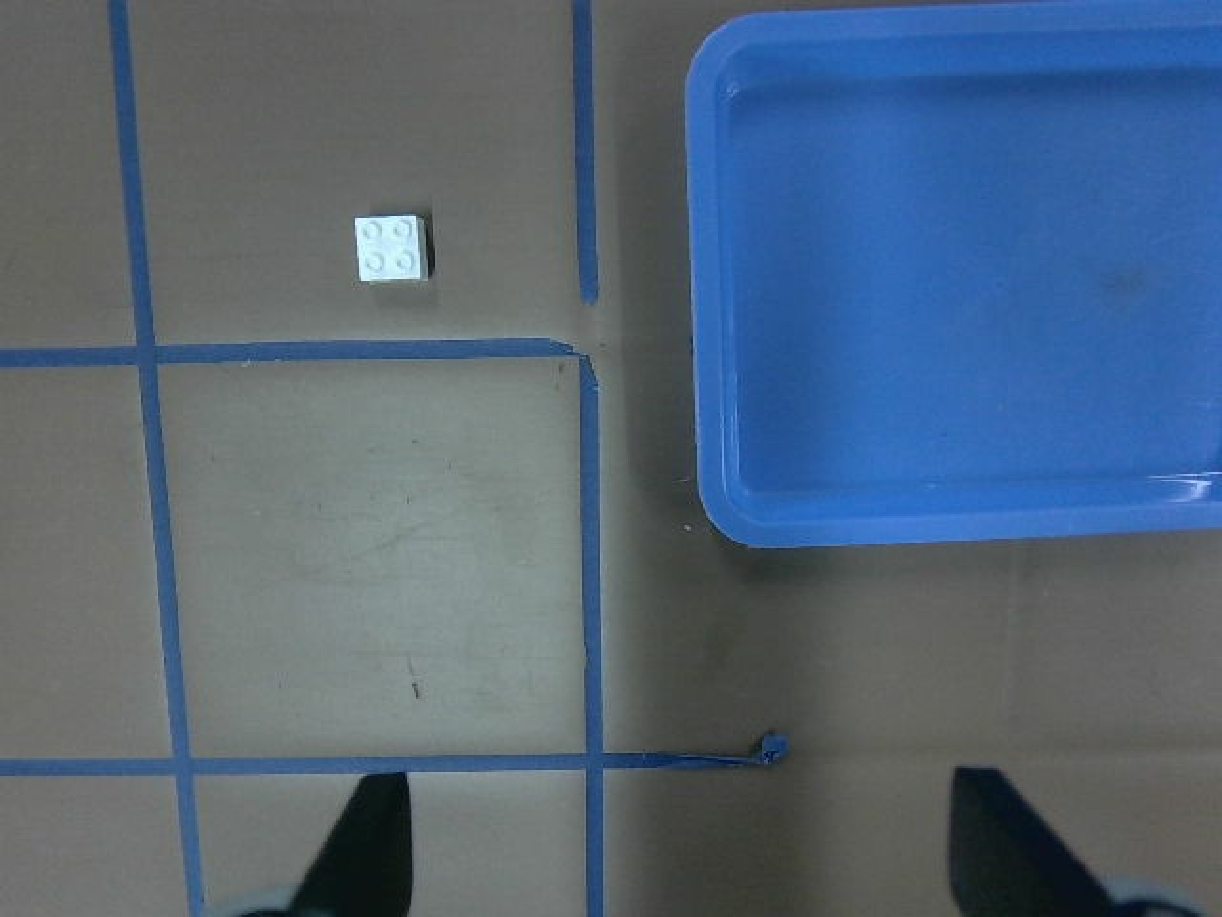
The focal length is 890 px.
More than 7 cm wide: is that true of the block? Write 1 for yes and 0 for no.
0
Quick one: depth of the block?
Approx. 46.4 cm
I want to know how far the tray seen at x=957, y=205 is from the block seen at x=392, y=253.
Approx. 29.9 cm
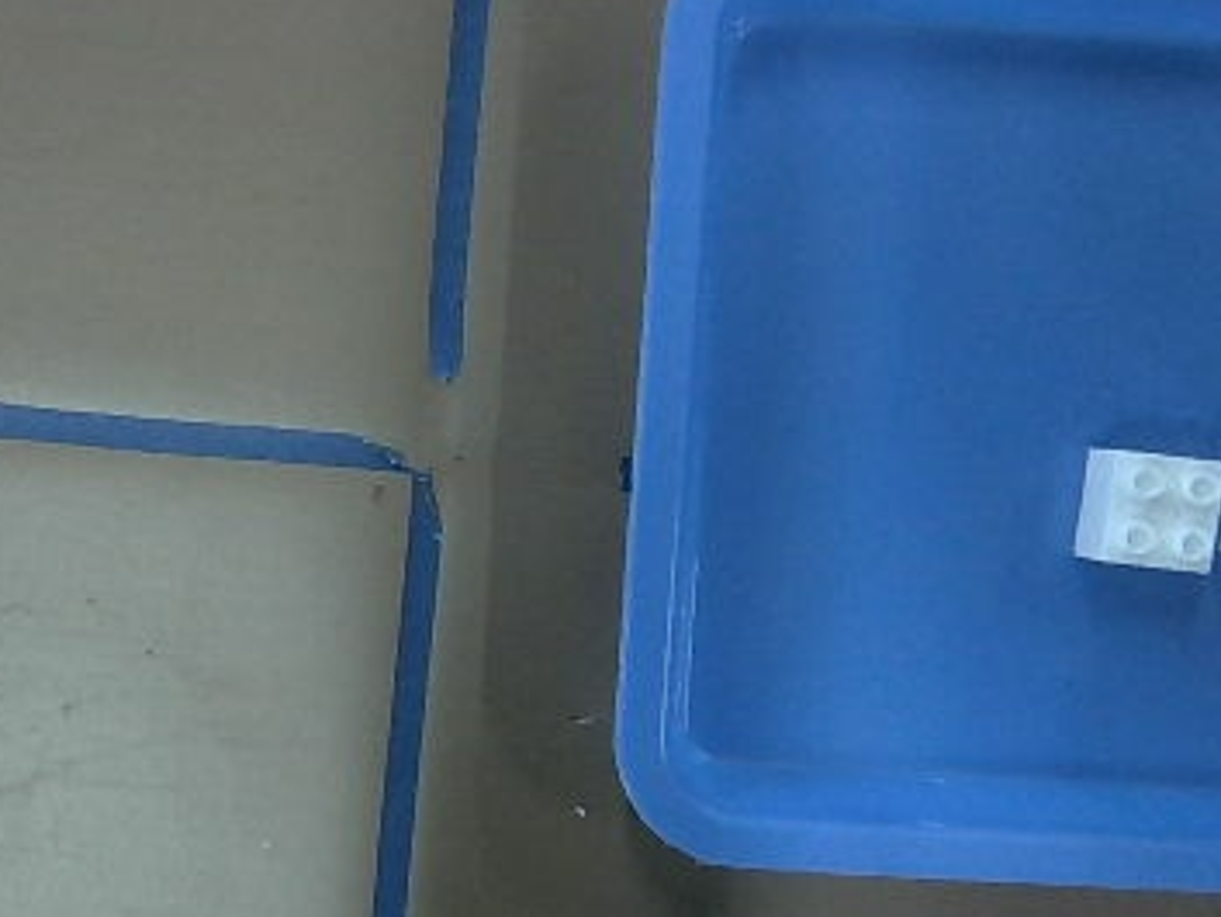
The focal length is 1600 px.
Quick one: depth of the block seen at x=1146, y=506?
Approx. 45.5 cm
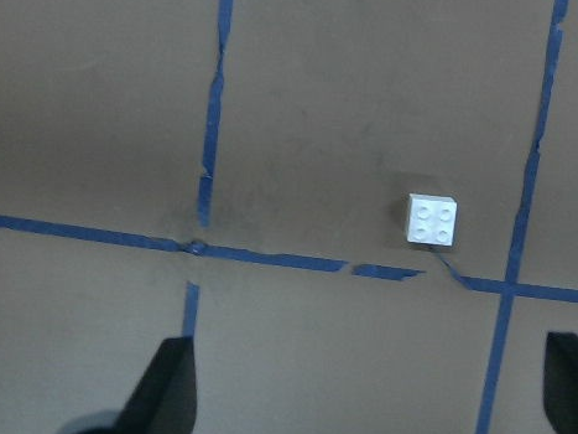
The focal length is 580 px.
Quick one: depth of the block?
Approx. 40.8 cm
